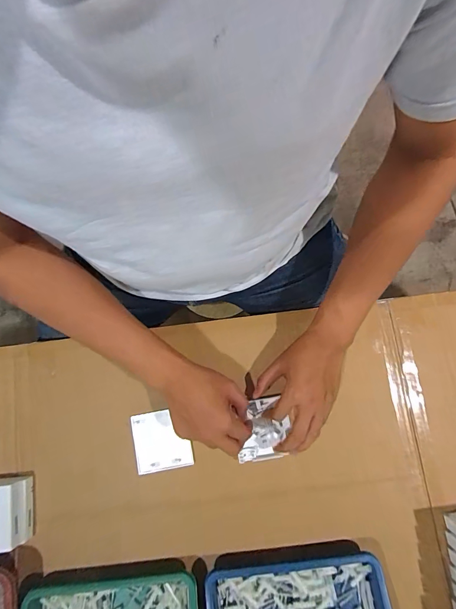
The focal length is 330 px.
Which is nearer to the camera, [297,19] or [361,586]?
[297,19]

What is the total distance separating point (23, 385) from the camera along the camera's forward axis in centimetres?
54.0

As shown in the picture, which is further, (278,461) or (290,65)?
(278,461)

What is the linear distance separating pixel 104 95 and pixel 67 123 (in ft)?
0.097

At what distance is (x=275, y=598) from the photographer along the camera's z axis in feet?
1.532

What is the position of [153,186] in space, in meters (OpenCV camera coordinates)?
(-0.055, -0.086, 0.243)

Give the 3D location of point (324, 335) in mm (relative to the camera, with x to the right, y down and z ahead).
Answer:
(129, 41, 452)

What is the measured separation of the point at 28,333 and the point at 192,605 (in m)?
1.158

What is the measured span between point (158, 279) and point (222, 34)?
0.838 feet

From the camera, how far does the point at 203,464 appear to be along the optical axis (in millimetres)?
572

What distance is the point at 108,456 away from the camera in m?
0.531

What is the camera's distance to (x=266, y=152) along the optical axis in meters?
0.221

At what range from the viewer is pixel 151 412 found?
1.722 ft

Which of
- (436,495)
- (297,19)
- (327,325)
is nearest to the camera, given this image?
(297,19)

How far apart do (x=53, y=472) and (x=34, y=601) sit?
15.9cm

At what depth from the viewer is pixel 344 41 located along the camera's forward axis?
0.594 ft

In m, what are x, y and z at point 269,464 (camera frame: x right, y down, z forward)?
(0.069, 0.272, 0.575)

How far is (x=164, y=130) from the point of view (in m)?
0.202

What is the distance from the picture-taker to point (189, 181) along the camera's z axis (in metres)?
0.240

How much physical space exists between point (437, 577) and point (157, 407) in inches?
18.42

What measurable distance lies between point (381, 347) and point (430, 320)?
89mm

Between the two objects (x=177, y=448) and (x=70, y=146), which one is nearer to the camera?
(x=70, y=146)

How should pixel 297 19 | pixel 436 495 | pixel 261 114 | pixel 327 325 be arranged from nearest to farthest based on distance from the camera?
pixel 297 19 < pixel 261 114 < pixel 327 325 < pixel 436 495
